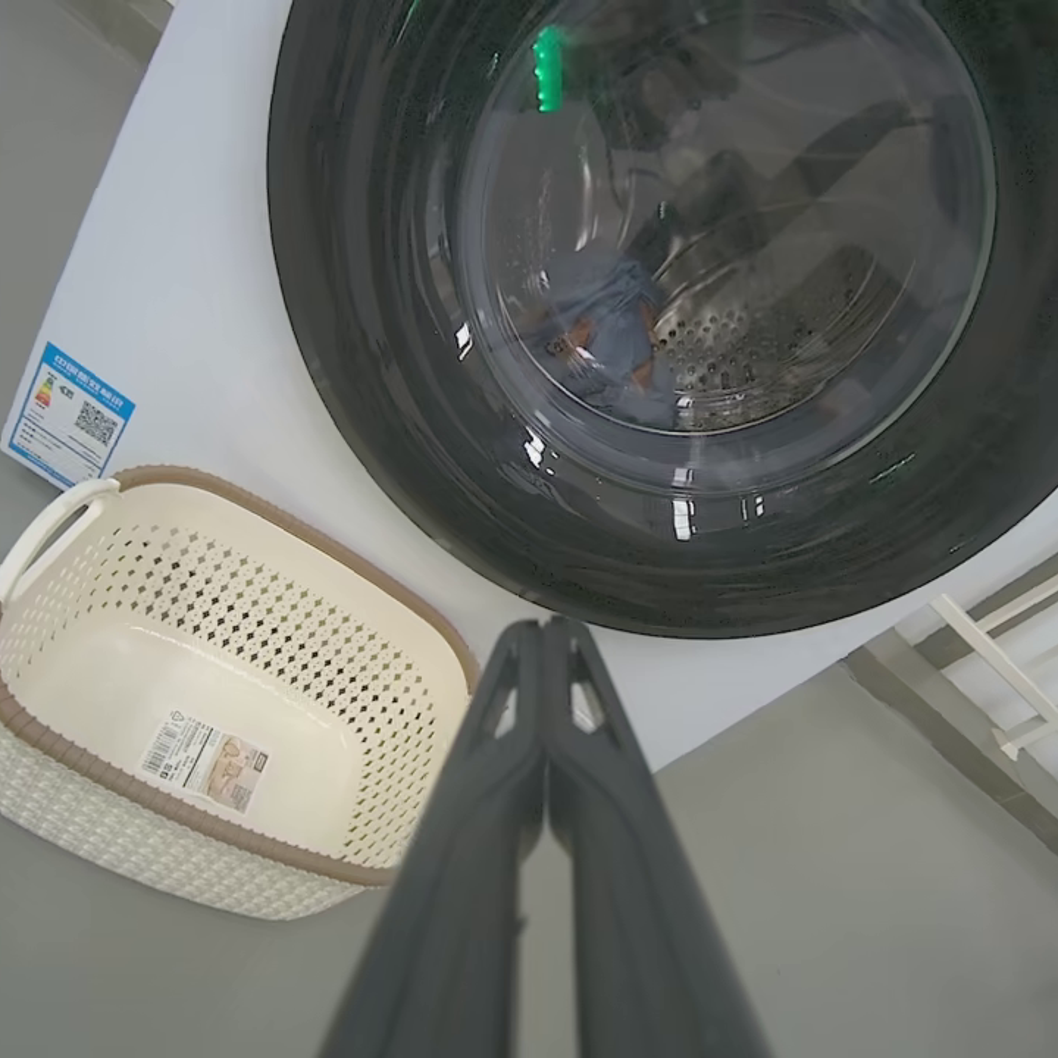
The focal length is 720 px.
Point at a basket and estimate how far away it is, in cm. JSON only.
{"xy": [222, 678], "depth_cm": 53.9}
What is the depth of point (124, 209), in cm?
40.4
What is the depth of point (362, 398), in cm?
41.5
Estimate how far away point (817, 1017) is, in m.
0.74
